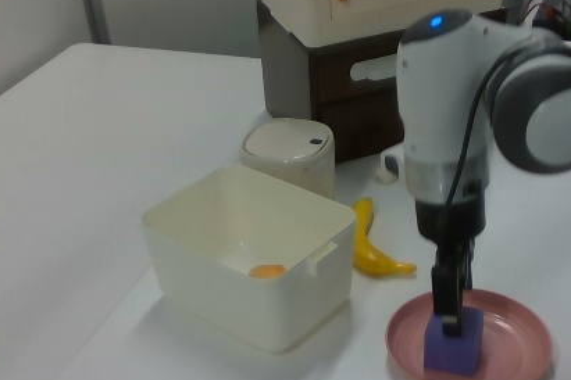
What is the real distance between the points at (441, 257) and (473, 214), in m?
0.059
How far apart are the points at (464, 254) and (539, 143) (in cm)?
21.4
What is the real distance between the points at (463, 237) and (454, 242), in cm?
1.0
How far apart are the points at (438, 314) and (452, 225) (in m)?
0.098
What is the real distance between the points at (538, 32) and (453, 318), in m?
0.313
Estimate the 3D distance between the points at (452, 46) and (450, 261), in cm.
23.4
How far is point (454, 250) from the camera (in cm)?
90.7
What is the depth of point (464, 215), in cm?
88.5
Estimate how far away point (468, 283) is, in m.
1.023
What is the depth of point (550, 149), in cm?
74.0
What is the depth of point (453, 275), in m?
0.887
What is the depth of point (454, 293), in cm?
89.6
